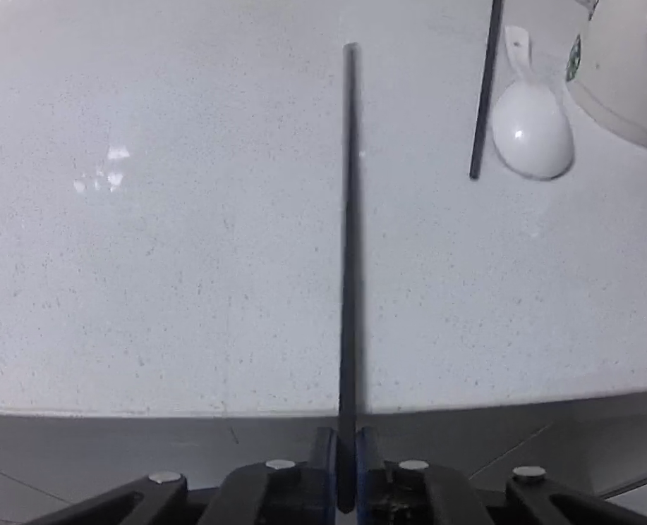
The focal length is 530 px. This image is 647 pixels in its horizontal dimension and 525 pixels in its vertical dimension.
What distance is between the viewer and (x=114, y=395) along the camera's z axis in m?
0.17

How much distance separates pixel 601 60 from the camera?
25.1 cm

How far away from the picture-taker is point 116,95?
0.859 feet

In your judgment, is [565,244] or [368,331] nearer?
[368,331]

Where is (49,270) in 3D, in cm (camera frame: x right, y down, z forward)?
(-11.4, 0.1, 19.9)

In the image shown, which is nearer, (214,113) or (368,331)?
(368,331)

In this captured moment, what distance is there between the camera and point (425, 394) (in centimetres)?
17.8

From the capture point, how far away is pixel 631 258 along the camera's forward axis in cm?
22.0

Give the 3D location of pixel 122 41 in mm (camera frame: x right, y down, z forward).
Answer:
(-125, -140, 293)

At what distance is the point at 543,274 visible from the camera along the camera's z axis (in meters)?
0.21

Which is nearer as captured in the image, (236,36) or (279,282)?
(279,282)

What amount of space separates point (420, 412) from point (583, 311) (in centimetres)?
8.6

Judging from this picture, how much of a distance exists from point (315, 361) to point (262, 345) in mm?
20

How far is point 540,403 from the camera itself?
17.9cm

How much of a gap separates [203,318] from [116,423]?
0.05 metres

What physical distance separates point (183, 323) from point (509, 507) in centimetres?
13.6

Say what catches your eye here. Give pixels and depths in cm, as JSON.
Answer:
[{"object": "black chopstick", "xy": [349, 242], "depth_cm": 21.1}, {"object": "white soup spoon", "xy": [530, 121], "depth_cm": 24.4}, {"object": "countertop", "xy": [135, 213], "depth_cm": 21.6}]

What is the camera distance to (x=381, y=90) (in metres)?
0.27
